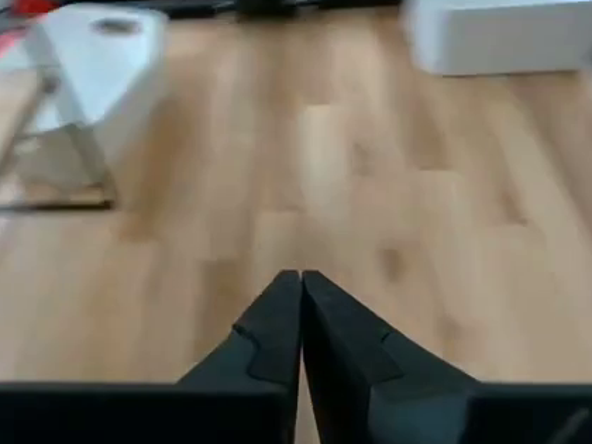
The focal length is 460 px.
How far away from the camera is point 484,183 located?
42.0 centimetres

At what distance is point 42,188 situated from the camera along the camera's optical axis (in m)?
0.433

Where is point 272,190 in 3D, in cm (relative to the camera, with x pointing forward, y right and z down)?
(42.3, -2.2, -2.9)

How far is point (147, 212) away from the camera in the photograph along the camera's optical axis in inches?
16.25

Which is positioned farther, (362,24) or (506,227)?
(362,24)

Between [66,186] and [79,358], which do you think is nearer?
[79,358]

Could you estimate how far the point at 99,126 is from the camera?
41.0 cm

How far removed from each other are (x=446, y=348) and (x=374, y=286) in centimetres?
6.7

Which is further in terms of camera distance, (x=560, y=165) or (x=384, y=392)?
(x=560, y=165)

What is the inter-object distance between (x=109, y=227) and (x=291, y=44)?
1.081 feet

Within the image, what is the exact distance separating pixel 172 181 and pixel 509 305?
307 mm

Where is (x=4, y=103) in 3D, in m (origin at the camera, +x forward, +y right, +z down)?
(0.278, -0.187, -0.076)

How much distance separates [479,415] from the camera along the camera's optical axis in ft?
0.122

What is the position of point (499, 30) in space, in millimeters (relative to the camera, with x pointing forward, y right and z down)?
(468, 204, -193)

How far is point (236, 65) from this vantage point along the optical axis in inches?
21.67

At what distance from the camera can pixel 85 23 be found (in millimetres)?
501

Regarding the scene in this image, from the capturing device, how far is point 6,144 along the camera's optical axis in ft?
0.842

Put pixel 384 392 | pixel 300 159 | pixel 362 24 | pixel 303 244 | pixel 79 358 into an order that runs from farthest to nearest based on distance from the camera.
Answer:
pixel 362 24 > pixel 300 159 > pixel 303 244 > pixel 79 358 > pixel 384 392

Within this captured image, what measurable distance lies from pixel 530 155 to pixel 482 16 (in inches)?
5.75

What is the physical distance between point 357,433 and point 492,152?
0.428m

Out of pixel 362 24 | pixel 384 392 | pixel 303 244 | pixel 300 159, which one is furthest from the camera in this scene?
pixel 362 24

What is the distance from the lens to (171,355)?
0.330 m

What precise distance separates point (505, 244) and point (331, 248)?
5.48 inches
